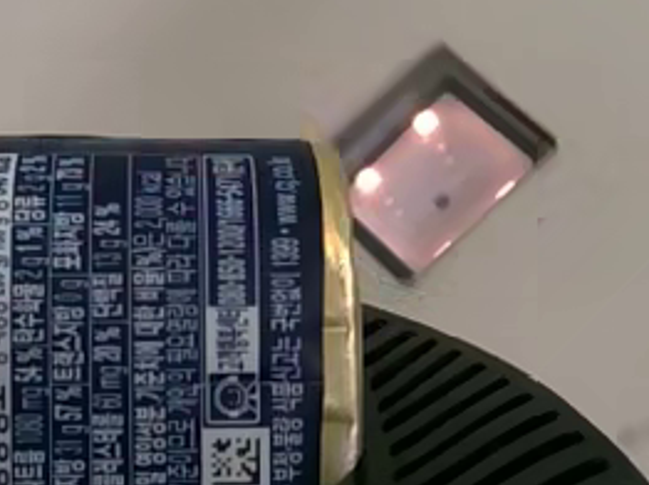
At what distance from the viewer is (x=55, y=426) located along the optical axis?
0.093 meters

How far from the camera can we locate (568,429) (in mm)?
106

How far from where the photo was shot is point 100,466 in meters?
0.093

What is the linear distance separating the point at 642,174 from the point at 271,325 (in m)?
0.222

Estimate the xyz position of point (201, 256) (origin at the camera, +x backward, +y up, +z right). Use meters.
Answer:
(-0.097, -0.001, -0.012)

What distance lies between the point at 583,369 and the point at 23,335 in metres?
0.214

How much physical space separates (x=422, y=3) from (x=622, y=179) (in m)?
0.089

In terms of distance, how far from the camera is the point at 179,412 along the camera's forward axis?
95mm

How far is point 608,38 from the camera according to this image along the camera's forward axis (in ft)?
1.024

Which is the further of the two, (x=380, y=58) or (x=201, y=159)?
(x=380, y=58)

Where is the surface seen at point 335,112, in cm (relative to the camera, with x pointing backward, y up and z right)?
(-32.3, 4.2, 0.3)

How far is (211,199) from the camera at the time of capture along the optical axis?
98mm

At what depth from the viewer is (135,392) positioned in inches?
3.71

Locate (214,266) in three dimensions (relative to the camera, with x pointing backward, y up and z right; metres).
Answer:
(-0.097, -0.002, -0.011)

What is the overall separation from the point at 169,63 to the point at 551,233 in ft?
0.470

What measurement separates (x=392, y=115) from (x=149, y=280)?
231mm

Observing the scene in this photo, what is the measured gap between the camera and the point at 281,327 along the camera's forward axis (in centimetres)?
9.8

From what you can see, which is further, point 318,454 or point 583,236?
point 583,236

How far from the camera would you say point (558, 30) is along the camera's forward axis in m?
0.317
